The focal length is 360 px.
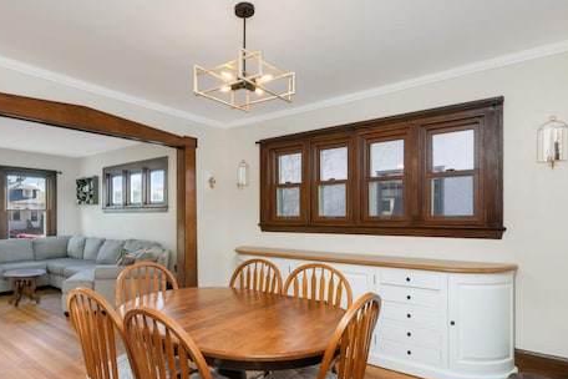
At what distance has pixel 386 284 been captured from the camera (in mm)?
3201

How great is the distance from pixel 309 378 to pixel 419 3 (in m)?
2.26

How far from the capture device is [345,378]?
1490 millimetres

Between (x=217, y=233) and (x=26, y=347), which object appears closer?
(x=26, y=347)

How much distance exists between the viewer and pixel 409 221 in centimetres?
356

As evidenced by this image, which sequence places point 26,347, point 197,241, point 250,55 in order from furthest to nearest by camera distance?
point 197,241 → point 26,347 → point 250,55

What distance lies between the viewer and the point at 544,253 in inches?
118

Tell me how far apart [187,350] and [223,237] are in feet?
11.5

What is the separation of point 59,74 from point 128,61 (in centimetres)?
73

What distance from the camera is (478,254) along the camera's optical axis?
3245 millimetres

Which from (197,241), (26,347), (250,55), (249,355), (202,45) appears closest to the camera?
(249,355)

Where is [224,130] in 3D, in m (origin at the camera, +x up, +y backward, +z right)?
(0.78, -4.90, -0.82)

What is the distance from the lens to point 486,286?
2899mm

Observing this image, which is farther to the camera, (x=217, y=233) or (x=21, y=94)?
(x=217, y=233)

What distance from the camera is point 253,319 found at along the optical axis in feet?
6.38

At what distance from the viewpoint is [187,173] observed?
430 centimetres

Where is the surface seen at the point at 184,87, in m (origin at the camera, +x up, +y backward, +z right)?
(0.99, -3.58, -0.99)

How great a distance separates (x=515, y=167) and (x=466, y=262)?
845 millimetres

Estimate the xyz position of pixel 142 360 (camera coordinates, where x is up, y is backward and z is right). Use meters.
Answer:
(-0.68, -1.34, -0.56)

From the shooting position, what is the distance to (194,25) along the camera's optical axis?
2.46 metres

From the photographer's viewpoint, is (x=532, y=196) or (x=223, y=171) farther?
(x=223, y=171)

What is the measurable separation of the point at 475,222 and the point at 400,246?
2.16 feet

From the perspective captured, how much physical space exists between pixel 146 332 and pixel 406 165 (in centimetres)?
295
